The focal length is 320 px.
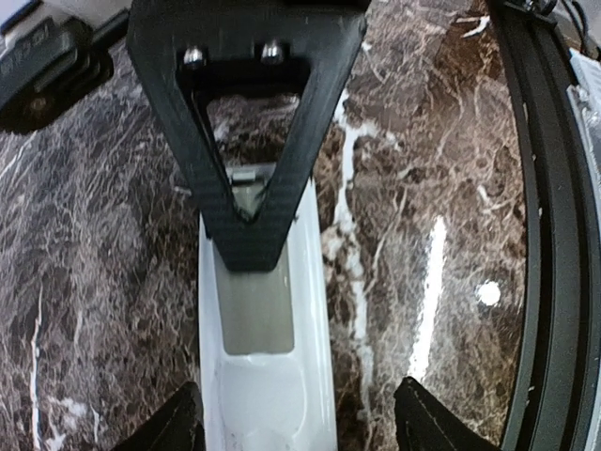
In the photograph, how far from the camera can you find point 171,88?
7.6 centimetres

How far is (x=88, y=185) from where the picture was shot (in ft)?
0.532

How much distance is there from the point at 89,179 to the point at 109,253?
53 mm

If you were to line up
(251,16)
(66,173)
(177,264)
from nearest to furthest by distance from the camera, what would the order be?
(251,16), (177,264), (66,173)

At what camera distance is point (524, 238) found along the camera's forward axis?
0.432 ft

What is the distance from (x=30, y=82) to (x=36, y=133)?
6.29 inches

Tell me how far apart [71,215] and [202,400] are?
0.129 m

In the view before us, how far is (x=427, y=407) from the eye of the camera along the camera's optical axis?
7.0 cm

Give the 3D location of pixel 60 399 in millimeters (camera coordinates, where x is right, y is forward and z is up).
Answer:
(-117, 117, -87)

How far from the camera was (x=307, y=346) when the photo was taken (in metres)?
0.105

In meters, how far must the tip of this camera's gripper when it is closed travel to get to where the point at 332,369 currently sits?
0.030

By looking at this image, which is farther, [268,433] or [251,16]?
[268,433]

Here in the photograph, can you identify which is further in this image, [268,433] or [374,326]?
[374,326]

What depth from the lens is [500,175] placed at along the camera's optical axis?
145mm

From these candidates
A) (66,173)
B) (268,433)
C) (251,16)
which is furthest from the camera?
(66,173)

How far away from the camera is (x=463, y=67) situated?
0.581ft

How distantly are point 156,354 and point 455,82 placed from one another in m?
0.224

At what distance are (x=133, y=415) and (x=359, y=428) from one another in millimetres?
97

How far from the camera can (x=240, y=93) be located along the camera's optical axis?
0.103m

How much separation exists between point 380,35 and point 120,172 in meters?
0.191

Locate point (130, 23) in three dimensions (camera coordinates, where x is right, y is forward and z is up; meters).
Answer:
(-0.044, 0.069, 0.056)

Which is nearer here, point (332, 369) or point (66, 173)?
point (332, 369)

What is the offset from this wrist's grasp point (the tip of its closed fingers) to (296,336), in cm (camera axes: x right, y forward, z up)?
(-0.1, 1.3, 1.7)

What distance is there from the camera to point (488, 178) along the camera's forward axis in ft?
0.476

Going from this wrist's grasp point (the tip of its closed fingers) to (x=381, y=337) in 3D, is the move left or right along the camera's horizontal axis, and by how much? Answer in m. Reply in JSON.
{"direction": "right", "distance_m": 0.034}

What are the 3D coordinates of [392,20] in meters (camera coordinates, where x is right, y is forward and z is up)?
(0.074, 0.199, 0.155)

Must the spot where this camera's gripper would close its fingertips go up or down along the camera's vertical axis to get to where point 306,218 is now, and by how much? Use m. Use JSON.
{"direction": "up", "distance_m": 0.057}
